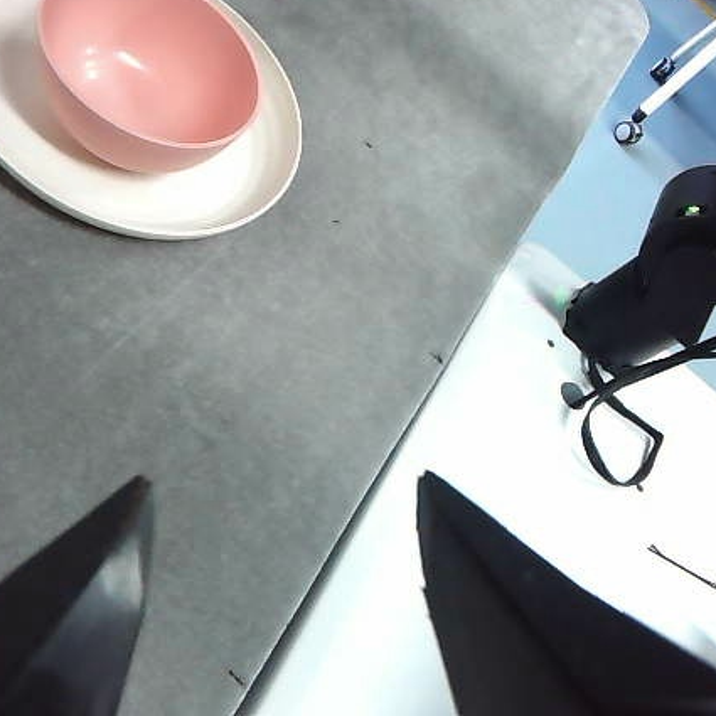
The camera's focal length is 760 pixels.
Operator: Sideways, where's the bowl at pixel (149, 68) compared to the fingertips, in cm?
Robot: Left 8.3 cm.
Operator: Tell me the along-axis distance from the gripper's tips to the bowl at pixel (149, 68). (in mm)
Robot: 372 mm.
